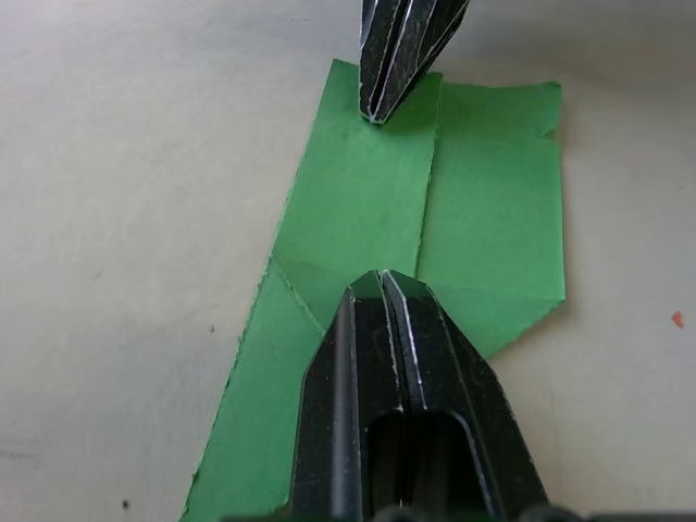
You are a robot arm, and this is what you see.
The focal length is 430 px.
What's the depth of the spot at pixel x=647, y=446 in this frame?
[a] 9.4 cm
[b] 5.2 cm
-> [a]
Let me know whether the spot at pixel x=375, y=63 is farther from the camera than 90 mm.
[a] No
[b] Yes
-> [b]
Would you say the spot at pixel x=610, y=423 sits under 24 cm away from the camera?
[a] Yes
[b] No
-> [a]
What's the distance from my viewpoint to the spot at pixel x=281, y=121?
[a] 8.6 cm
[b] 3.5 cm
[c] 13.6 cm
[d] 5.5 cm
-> [c]
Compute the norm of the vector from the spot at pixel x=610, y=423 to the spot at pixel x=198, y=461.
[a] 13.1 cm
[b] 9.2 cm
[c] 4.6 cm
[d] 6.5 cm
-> [b]
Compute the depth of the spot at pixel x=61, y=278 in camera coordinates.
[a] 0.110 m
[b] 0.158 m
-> [a]
